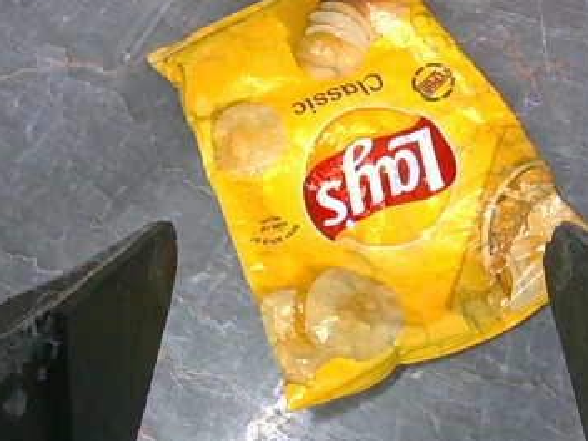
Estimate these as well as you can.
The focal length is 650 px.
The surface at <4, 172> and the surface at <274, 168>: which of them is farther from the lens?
The surface at <4, 172>.

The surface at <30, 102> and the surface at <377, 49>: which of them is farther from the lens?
The surface at <30, 102>.

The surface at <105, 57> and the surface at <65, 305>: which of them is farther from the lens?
The surface at <105, 57>.

